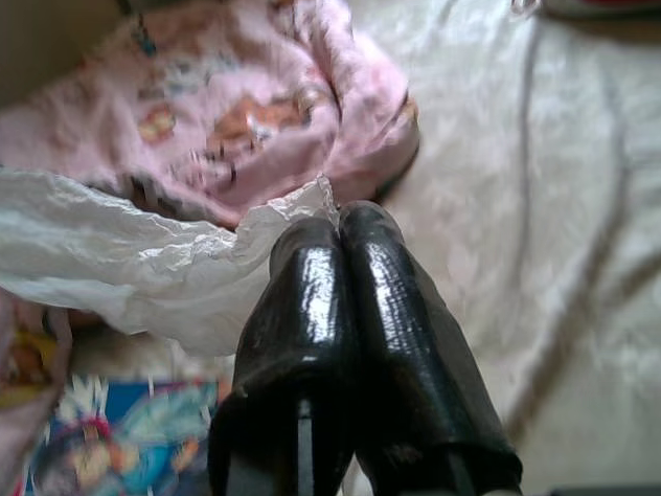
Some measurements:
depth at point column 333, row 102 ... 51.7 cm
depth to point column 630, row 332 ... 26.8 cm
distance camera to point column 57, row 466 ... 26.4 cm
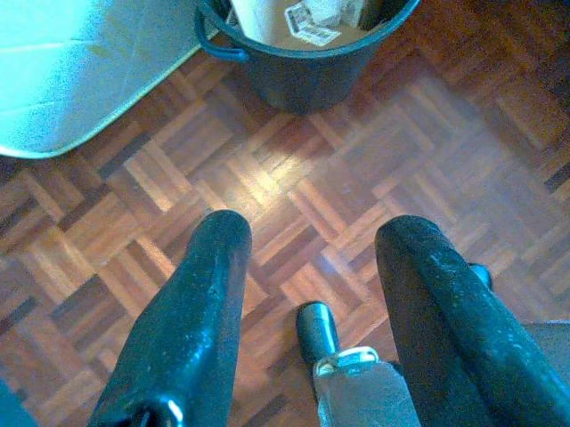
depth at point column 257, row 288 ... 66.5 cm
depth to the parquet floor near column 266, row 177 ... 67.6 cm
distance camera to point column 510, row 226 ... 64.9 cm
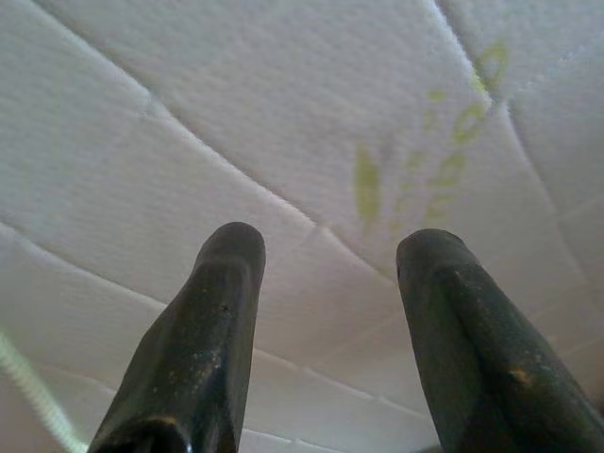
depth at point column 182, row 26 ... 12.7 cm
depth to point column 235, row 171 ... 16.5 cm
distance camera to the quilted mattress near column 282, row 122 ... 15.4 cm
